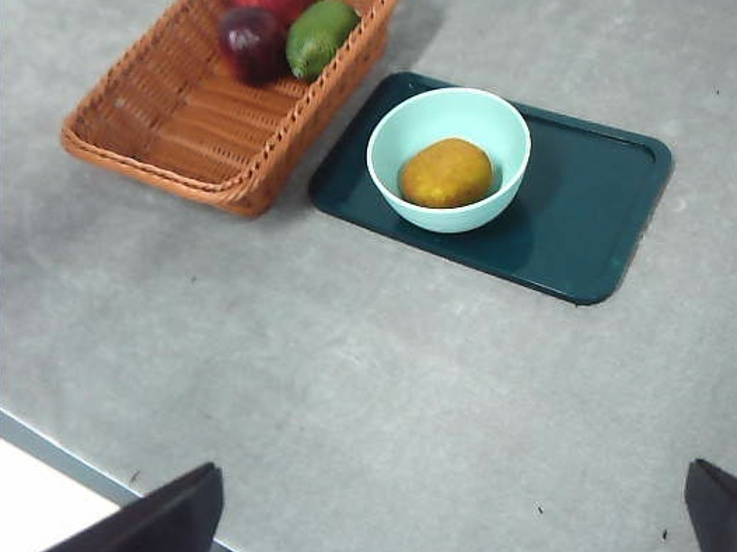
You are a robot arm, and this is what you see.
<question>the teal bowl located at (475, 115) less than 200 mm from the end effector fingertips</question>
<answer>no</answer>
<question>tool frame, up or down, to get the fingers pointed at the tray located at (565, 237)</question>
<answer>The gripper should go down.</answer>
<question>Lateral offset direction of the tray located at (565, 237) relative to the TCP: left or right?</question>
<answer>Right, I think.</answer>
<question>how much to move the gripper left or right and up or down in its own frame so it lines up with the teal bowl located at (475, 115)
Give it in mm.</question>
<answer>You'd move 17 mm right and 50 mm up.</answer>
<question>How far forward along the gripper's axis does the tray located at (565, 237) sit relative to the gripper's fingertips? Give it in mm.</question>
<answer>370 mm forward.</answer>
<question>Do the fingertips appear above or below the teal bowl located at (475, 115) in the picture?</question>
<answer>The fingertips appear below the teal bowl located at (475, 115) in the picture.</answer>
